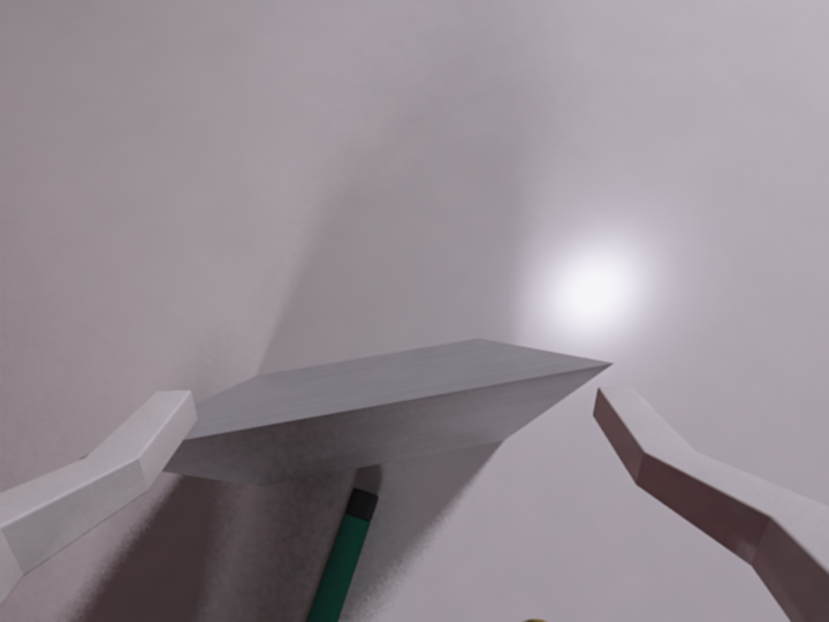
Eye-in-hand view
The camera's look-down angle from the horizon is 66°.
